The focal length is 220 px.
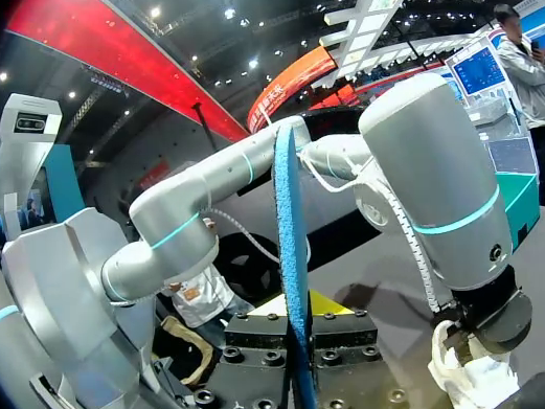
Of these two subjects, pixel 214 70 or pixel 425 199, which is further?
pixel 214 70

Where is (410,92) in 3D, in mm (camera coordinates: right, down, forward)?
(92, -79, 117)

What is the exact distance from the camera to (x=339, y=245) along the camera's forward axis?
2.71 m

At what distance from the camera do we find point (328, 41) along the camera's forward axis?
5060 mm

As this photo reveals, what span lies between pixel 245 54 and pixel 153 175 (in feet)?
14.07

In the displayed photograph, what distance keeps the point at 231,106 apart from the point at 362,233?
5.43 m

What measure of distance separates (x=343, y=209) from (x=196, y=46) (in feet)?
16.35

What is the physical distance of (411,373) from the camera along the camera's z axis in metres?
0.27

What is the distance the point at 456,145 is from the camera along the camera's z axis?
4.19 inches

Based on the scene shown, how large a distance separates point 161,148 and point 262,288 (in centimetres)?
528.4

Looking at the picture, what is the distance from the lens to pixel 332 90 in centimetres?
571.2

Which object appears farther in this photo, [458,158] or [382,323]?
[382,323]

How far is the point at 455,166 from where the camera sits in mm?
110

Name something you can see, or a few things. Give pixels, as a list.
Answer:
- insole (292, 275)

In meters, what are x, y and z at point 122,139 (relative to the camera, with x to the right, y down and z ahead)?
(-4.664, -1.988, 5.501)

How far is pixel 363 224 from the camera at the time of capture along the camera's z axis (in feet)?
8.68

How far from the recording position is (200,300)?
122.7 centimetres

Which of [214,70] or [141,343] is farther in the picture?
[214,70]
